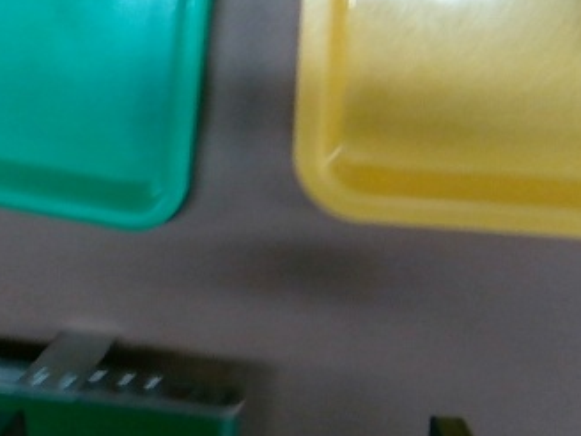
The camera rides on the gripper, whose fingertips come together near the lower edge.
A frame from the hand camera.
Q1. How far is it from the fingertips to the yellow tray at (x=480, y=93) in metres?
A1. 0.253 meters

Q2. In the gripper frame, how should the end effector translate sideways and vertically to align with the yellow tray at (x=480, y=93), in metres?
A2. right by 0.119 meters, then up by 0.084 meters

